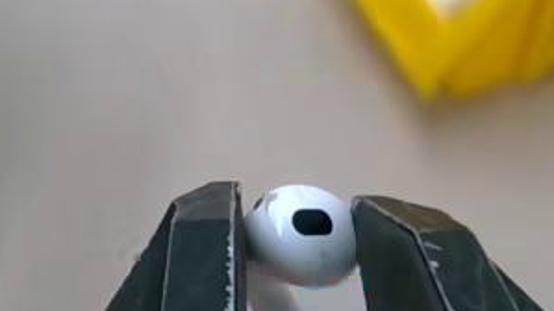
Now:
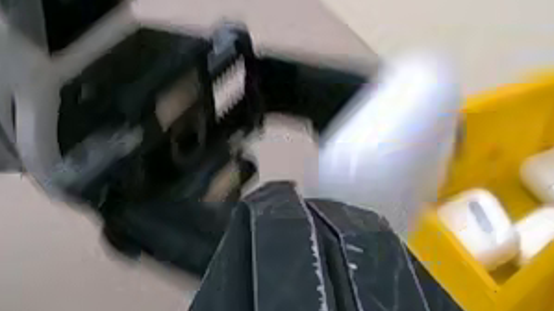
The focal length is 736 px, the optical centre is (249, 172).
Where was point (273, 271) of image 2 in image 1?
on the gripper
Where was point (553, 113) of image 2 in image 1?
out of view
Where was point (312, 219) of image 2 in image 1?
on the gripper
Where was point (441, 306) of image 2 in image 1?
on the gripper
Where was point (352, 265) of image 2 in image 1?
on the gripper
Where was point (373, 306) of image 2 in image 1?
on the gripper
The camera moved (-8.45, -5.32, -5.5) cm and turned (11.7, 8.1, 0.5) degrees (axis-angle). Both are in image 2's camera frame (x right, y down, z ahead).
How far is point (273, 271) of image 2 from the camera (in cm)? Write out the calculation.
Same point in image 1: it moves with the camera, so can't triangulate
Depth by eye ≈ 7.1 cm
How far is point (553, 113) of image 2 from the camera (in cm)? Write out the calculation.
Same point in image 1: out of view, so can't triangulate
Depth by eye ≈ 44.9 cm
